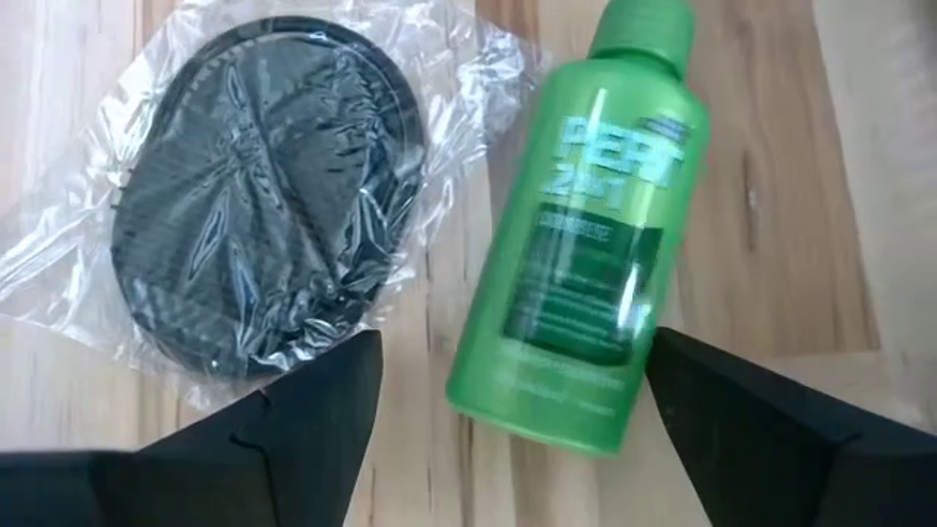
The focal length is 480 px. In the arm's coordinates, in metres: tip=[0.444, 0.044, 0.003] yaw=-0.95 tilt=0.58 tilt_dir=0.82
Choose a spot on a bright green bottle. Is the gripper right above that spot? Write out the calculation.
Bright green bottle: pixel (587, 278)
Where the gripper would land: (524, 345)
Error right in the picture ~ 0.013 m
Error up in the picture ~ 0.013 m
Picture right, in the arm's axes = (cos(yaw), sin(yaw)) = (cos(-0.95), sin(-0.95)) = (0.582, -0.813)
Picture up, in the arm's axes = (-sin(yaw), cos(yaw)) = (0.813, 0.582)
Move = error right * picture right + error up * picture up = 0.013 * (0.582, -0.813) + 0.013 * (0.813, 0.582) = (0.018, -0.003) m
Target = tip + move = (0.444, 0.044) + (0.018, -0.003) = (0.462, 0.041) m
Distance to move = sqrt(0.018**2 + (-0.003)**2) = 0.018 m
Lined up (within 0.02 m)? 0.018 < 0.02, so yes
